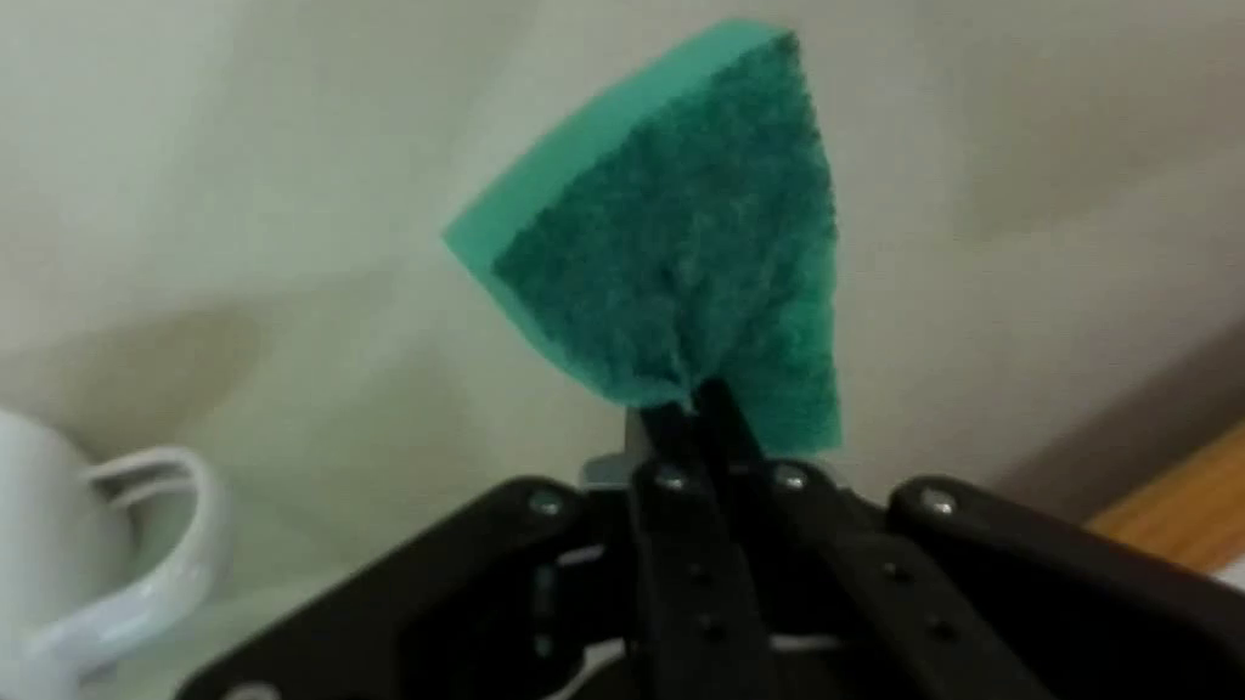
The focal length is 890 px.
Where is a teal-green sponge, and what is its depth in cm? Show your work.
Location: (643, 243)
Edge pixels: (582, 381), (828, 173)
Size in pixels = √((828 - 582)² + (381 - 173)²) = 322 px
Real size ≈ 5.3 cm
Depth = focal length · real size / size in pixels = 890 · 5.3 / 322 = 14.6 cm
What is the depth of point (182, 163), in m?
0.193
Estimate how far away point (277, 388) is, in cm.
22.8
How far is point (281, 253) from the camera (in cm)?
20.9
